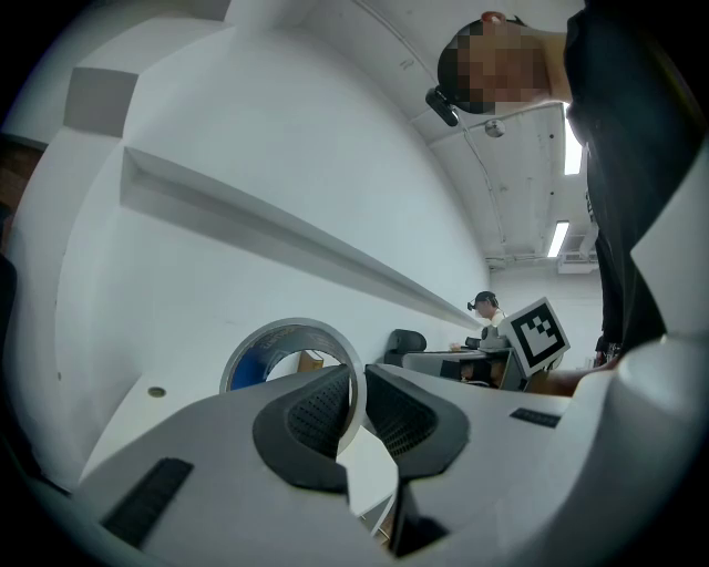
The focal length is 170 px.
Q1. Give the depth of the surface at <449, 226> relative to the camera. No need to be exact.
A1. 166 centimetres.

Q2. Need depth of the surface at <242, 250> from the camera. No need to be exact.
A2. 62 centimetres.

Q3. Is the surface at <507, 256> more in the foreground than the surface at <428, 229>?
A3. No.

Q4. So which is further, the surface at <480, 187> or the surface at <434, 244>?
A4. The surface at <480, 187>.

